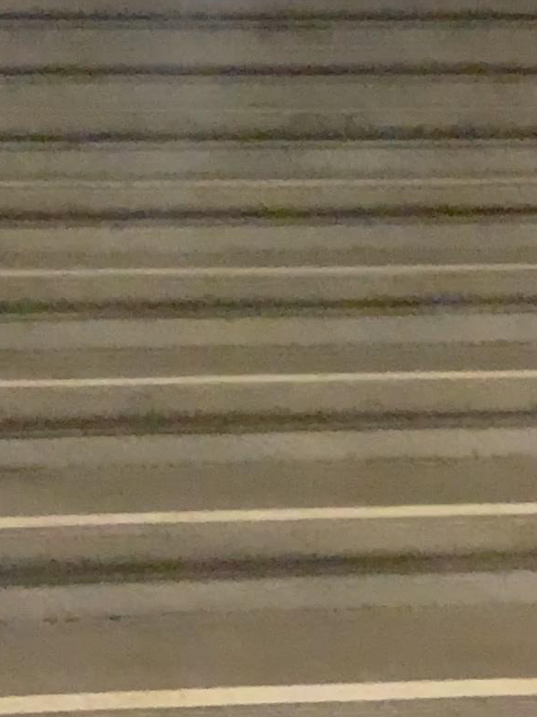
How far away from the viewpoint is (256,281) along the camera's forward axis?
2966 millimetres

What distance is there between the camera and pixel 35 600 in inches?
89.7

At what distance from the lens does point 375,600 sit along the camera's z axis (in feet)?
7.52

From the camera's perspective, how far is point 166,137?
3.43m

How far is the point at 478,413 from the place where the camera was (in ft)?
8.69

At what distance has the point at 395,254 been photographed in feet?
9.98

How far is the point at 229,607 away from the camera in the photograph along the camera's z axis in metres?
2.28

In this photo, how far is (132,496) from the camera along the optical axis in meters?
2.47

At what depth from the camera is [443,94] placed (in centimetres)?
357
